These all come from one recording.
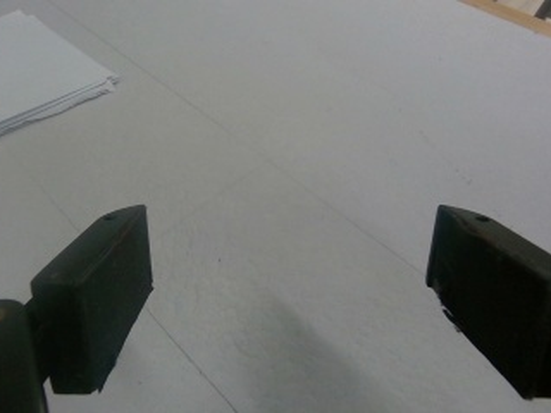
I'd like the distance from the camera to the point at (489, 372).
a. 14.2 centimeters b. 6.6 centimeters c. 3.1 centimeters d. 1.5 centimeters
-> a
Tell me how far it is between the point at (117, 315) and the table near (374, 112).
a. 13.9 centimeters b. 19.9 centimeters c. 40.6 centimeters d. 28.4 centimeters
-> b
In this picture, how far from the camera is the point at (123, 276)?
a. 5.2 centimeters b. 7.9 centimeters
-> b
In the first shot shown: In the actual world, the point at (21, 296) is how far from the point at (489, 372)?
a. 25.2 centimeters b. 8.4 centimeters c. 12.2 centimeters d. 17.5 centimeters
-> d
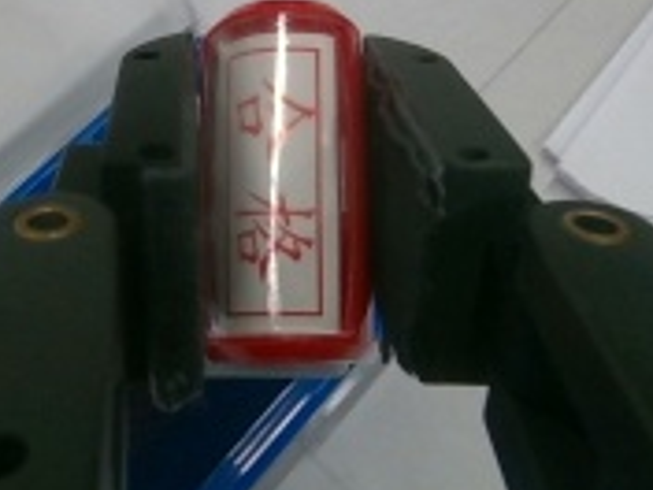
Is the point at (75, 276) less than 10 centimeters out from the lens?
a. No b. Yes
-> b
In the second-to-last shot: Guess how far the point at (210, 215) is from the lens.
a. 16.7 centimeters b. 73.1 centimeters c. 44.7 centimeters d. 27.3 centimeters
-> a
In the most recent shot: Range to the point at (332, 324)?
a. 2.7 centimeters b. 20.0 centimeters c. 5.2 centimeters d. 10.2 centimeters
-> d
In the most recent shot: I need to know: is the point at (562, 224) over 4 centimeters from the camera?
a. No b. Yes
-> b
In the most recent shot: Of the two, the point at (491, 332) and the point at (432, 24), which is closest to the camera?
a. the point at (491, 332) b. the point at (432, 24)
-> a
